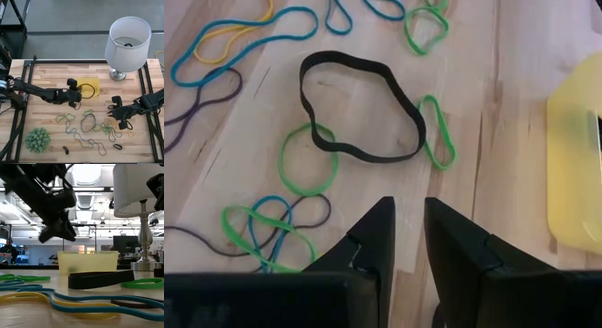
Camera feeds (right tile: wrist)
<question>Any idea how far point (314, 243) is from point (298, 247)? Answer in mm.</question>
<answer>13 millimeters</answer>
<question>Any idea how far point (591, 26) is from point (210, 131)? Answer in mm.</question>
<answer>486 millimeters</answer>
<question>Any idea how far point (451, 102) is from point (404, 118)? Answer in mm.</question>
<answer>56 millimeters</answer>
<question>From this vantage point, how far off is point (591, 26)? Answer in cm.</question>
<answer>40.1 centimeters</answer>
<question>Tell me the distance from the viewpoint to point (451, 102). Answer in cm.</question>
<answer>30.1 centimeters</answer>
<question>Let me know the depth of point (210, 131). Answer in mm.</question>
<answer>238 millimeters</answer>
